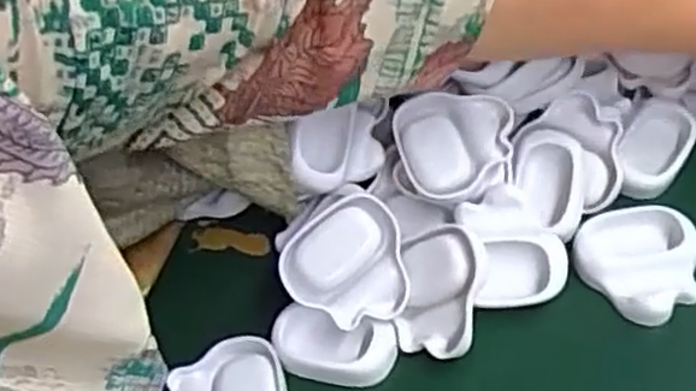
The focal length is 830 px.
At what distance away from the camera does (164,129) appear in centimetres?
36.4

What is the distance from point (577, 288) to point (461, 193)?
0.252 ft

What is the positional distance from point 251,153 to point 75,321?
0.15m

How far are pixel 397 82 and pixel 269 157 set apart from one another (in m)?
0.09

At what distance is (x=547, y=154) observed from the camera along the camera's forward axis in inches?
17.40

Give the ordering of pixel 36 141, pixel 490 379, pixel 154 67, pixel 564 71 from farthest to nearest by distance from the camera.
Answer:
pixel 564 71 > pixel 490 379 > pixel 154 67 > pixel 36 141

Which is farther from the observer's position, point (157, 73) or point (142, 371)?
point (142, 371)

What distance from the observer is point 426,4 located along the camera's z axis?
0.35m

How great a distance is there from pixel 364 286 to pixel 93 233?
0.17 metres

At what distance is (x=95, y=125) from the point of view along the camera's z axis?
0.30 m

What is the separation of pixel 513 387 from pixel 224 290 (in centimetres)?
17.6

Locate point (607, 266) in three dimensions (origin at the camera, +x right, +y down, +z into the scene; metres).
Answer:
(0.132, 0.036, 0.417)

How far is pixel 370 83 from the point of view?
373 millimetres

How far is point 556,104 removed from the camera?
1.485ft

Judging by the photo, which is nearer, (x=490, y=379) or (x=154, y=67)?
(x=154, y=67)

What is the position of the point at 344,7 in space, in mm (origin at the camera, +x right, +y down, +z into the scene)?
(-1, -78, 339)

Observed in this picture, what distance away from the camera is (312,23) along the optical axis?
0.35 m

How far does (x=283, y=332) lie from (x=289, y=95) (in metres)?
0.12

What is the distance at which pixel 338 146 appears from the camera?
17.36 inches

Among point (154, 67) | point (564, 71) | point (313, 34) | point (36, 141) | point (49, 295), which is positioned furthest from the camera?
point (564, 71)

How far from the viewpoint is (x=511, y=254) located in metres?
0.41

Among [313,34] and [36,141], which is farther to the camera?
[313,34]

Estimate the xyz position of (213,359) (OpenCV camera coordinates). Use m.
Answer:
(-0.067, 0.081, 0.417)
